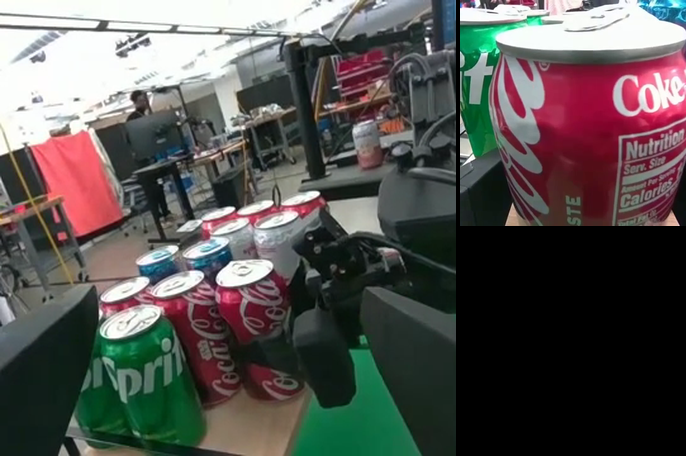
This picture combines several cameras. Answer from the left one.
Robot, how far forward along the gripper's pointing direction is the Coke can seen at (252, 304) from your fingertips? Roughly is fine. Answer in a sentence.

The remaining forward travel before the fingers are even with the Coke can seen at (252, 304) is 21 centimeters.

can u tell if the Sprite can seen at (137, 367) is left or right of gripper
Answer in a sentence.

With respect to the fingers, the Sprite can seen at (137, 367) is located on the left.

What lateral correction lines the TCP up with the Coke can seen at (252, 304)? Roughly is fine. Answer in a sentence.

With respect to the gripper tips, the lateral displacement of the Coke can seen at (252, 304) is 4 centimeters to the right.

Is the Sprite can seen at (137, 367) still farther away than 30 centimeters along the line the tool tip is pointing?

No

